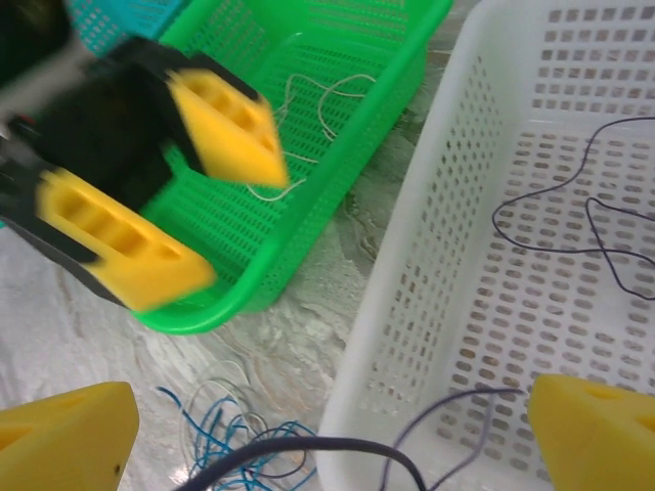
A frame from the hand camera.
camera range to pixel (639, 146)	30.0 cm
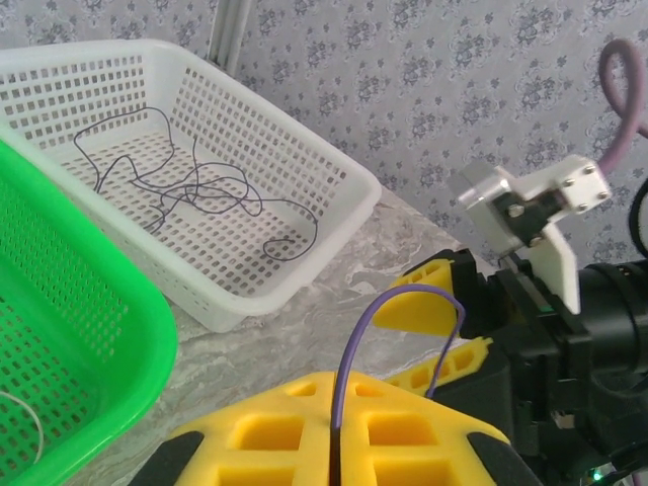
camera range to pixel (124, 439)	28.2 cm
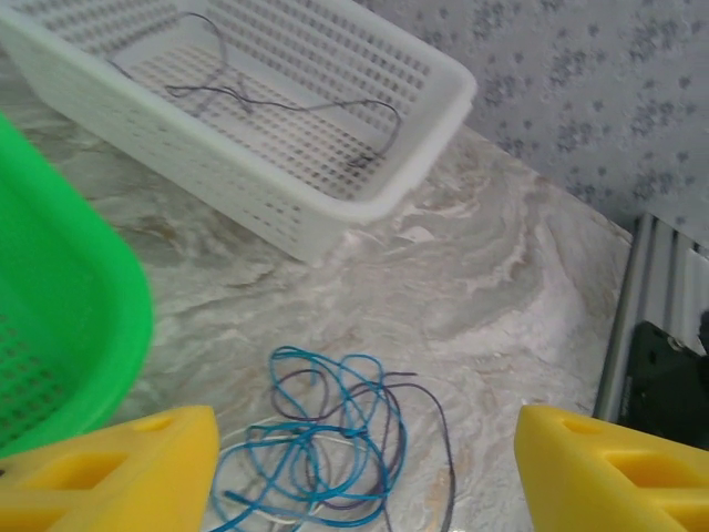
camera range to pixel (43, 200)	20.0 cm
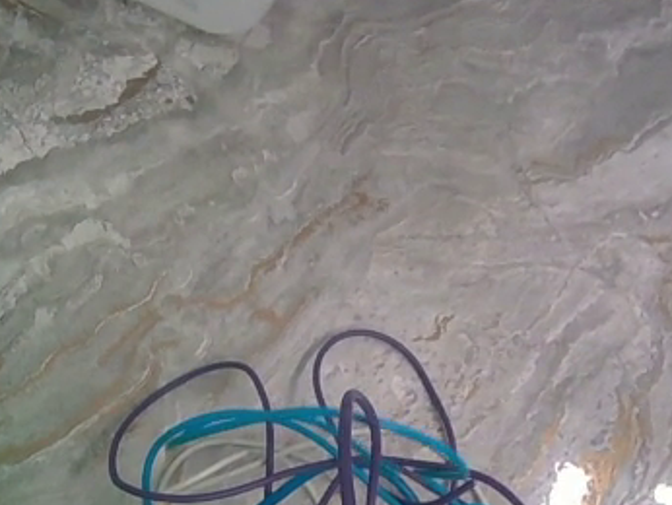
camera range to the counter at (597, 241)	26.3 cm
